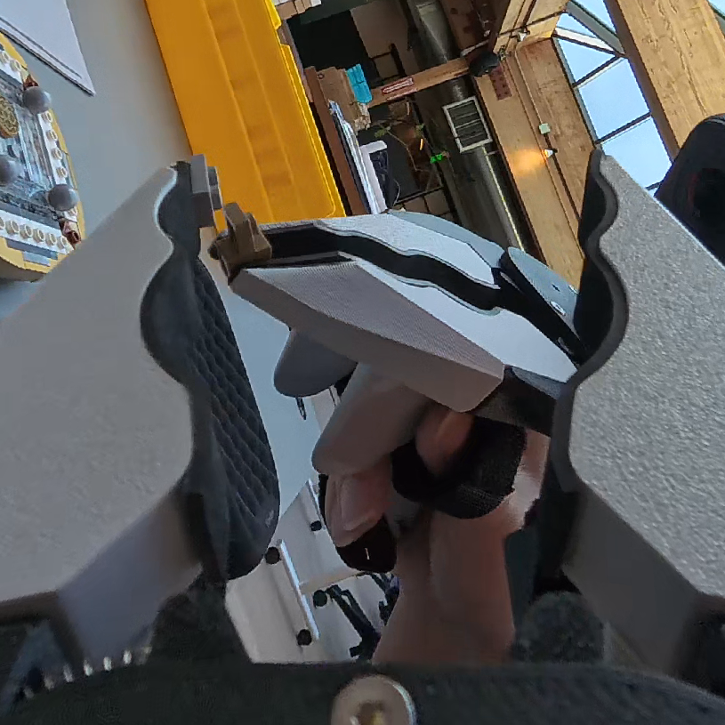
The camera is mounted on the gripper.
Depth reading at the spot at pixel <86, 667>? 0.074 m
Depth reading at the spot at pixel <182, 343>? 0.110 m
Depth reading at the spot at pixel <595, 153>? 0.134 m
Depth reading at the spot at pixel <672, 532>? 0.069 m
